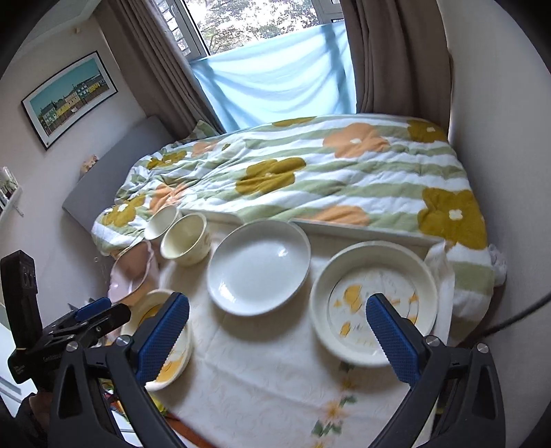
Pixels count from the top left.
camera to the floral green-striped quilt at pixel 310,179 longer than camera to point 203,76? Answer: Nope.
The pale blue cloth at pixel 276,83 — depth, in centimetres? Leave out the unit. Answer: 119.5
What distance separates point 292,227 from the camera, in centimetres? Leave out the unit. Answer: 36.6
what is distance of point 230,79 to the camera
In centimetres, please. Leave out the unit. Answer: 123.5
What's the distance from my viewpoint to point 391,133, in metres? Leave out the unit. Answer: 0.781
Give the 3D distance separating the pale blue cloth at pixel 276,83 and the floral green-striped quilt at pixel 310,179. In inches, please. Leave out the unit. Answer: 38.1
